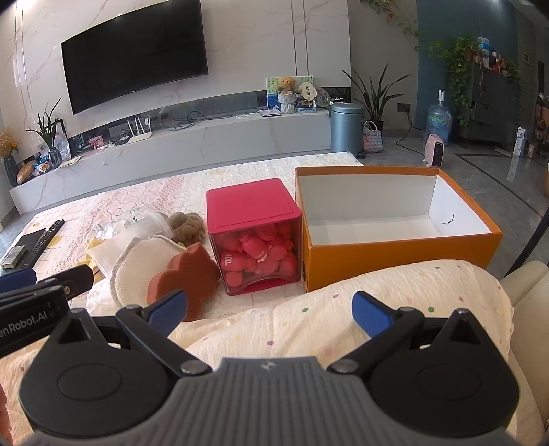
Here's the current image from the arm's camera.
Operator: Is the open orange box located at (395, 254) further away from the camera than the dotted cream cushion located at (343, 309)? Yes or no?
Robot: yes
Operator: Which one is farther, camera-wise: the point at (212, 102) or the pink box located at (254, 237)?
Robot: point at (212, 102)
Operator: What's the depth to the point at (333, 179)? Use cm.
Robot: 43.4
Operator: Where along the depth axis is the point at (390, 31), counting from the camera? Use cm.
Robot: 158.4
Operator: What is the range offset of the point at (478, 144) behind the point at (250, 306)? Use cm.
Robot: 176.4
